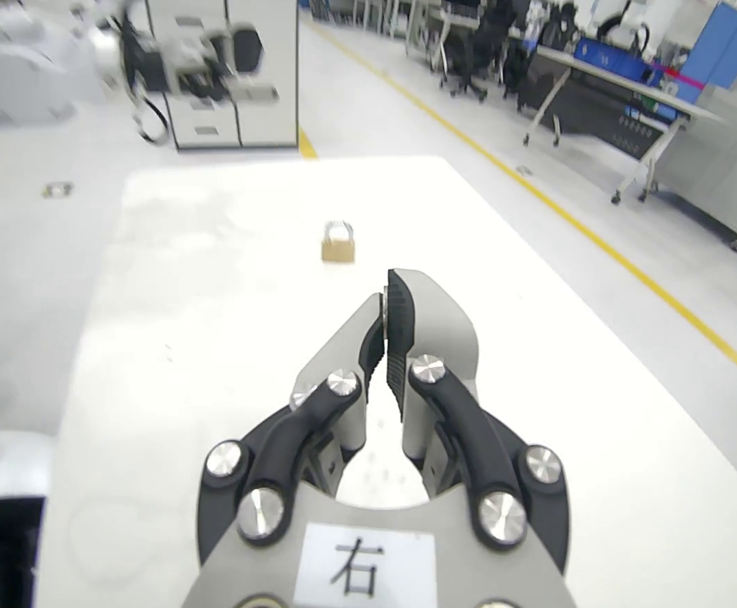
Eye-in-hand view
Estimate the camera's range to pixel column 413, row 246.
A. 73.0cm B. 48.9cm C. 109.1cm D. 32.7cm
B
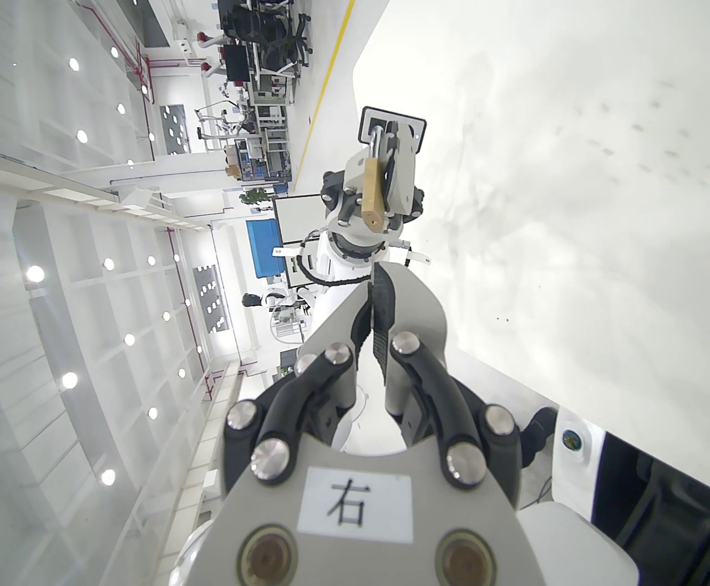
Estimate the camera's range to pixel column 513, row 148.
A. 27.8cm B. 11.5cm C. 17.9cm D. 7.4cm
A
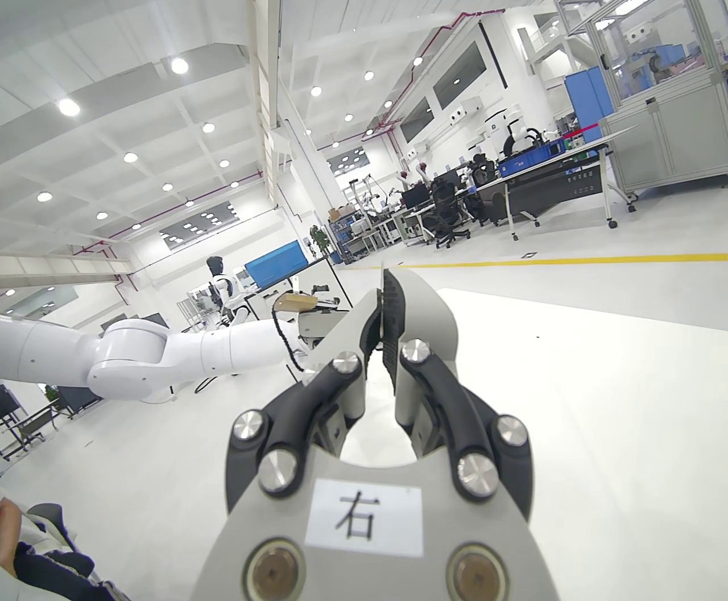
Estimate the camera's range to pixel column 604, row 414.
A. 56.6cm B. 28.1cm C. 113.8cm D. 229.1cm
B
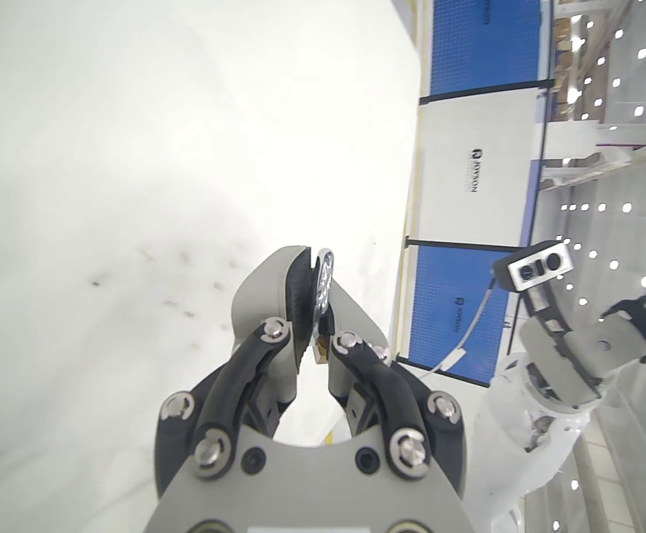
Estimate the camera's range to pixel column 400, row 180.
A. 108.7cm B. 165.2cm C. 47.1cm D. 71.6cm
C
